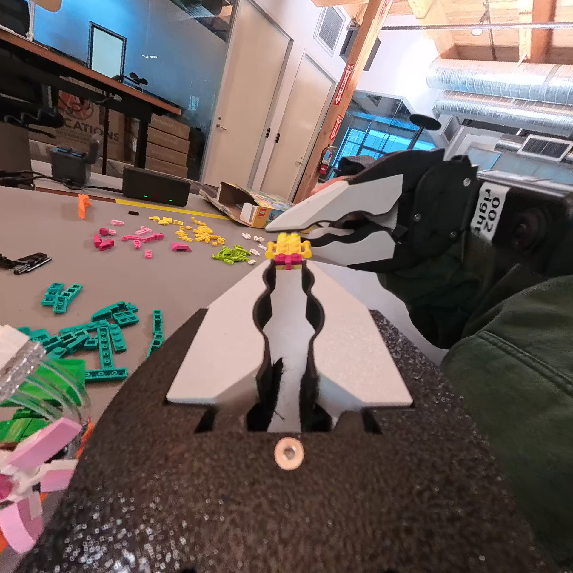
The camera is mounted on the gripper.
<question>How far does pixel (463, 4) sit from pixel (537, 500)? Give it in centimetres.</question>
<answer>The Euclidean distance from pixel (537, 500) to pixel (463, 4) measures 552.3 centimetres.</answer>
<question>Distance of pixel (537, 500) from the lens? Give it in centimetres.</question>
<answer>The distance between the lens and pixel (537, 500) is 11.6 centimetres.</answer>
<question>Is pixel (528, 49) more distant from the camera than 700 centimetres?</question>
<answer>nope</answer>
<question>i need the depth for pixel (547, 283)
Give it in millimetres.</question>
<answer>The camera is separated from pixel (547, 283) by 196 millimetres.</answer>
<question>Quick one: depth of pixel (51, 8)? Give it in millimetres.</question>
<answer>Looking through the camera, pixel (51, 8) is about 1033 millimetres away.</answer>
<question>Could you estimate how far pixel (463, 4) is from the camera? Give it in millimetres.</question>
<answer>The distance between the lens and pixel (463, 4) is 3260 millimetres.</answer>
